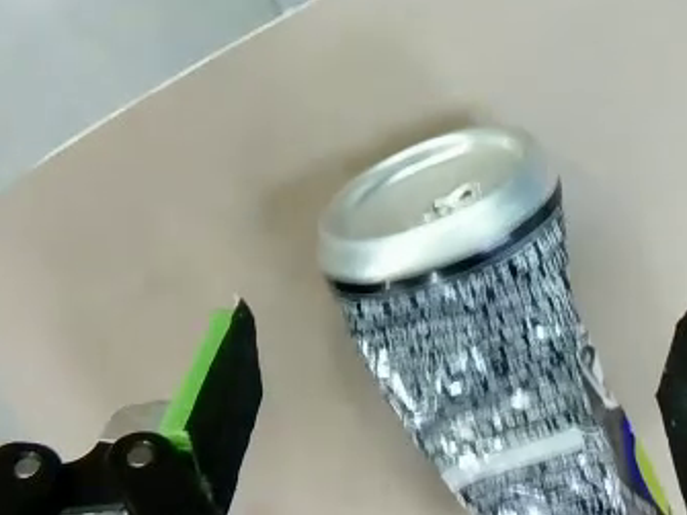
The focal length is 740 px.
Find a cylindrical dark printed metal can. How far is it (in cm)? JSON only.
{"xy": [443, 239], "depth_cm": 12.9}
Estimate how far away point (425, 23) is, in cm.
16.6
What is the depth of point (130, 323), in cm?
17.4
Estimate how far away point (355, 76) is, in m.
0.167
